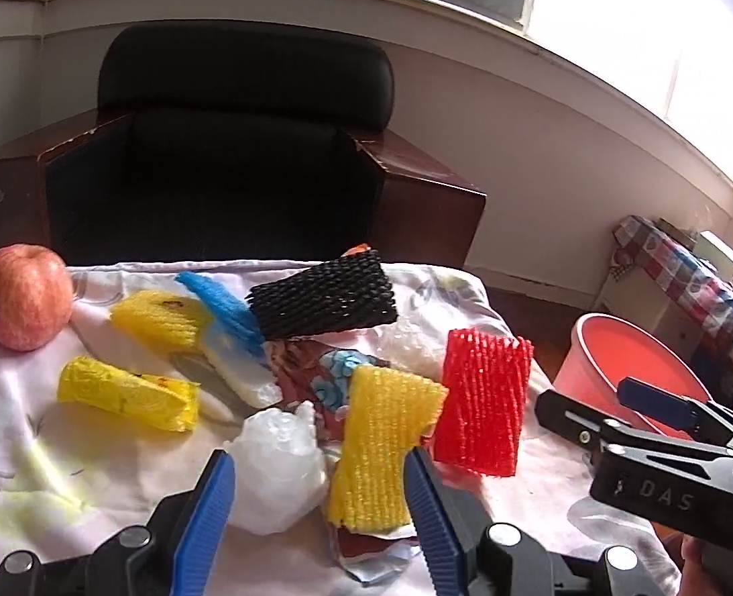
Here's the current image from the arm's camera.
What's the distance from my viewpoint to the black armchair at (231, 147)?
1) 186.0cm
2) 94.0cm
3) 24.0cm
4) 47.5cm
2

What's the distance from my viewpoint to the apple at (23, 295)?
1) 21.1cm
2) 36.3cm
1

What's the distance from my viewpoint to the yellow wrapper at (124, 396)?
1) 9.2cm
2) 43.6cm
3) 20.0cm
3

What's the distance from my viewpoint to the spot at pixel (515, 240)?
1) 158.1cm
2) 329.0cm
1

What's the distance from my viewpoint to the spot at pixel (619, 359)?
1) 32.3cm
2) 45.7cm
2

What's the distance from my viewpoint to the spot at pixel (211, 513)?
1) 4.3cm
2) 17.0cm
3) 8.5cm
3

